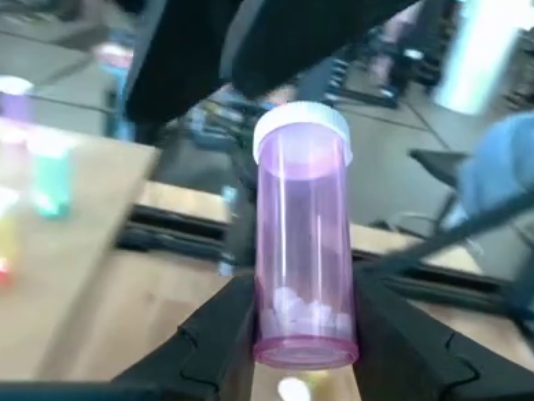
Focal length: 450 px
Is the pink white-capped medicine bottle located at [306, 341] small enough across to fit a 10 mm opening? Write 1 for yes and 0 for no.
0

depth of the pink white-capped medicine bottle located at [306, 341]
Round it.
3 in.

